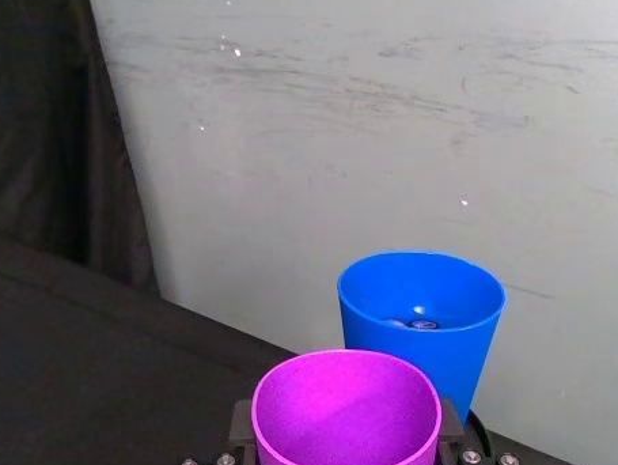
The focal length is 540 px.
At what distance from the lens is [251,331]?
93.5 cm

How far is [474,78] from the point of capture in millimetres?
537

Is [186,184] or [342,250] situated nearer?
[342,250]

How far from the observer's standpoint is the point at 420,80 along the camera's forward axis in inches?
22.52

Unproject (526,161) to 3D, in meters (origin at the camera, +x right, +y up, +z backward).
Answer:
(0.218, 0.071, -0.540)

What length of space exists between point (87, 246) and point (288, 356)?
0.594 meters

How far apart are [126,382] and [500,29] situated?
0.457 meters

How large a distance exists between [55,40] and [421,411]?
0.803 metres

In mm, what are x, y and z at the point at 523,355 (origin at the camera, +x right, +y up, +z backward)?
(256, -147, -634)

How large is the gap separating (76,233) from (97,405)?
55.2cm

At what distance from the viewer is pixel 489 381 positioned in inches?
26.83

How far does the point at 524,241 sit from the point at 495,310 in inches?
16.05

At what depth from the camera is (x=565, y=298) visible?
57.4 cm

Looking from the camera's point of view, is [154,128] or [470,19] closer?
[470,19]

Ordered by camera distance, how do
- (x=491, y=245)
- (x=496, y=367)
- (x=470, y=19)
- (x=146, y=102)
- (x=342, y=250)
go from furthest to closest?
(x=146, y=102) → (x=342, y=250) → (x=496, y=367) → (x=491, y=245) → (x=470, y=19)

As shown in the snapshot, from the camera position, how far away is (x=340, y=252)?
0.737 meters

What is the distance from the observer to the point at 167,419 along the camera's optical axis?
38.5cm

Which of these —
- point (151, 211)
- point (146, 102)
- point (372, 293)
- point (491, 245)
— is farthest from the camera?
point (151, 211)

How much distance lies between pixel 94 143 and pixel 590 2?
0.709 meters

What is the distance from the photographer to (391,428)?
0.160m

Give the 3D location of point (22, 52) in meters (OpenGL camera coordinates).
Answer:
(-0.392, 0.246, -0.730)

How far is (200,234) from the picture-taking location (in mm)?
906

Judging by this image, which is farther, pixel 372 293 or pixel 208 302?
pixel 208 302
